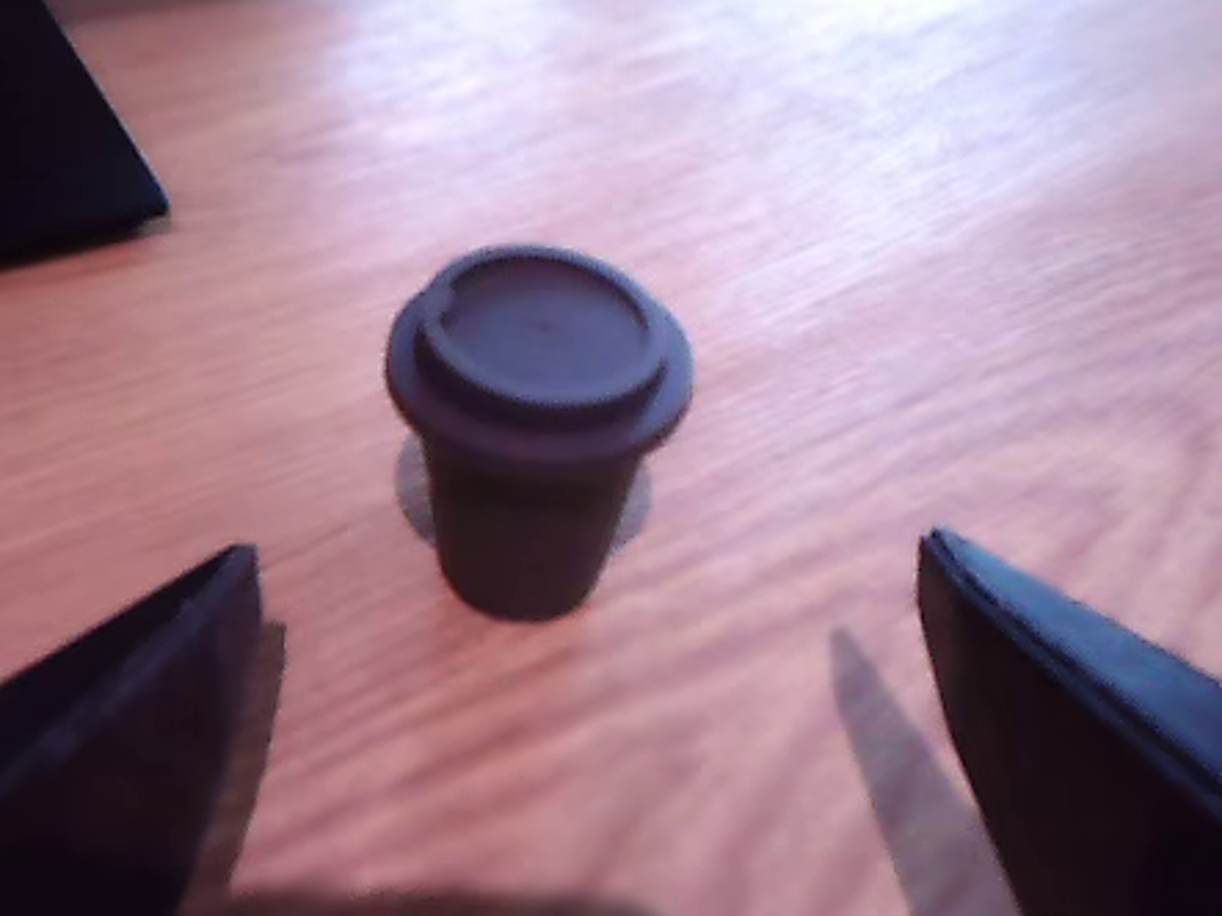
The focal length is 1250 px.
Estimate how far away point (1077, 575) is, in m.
0.176
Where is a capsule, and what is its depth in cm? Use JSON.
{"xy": [539, 429], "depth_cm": 13.7}
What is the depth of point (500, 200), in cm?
24.5
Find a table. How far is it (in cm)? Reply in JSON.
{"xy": [969, 100], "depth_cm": 29.4}
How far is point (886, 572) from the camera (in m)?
0.175
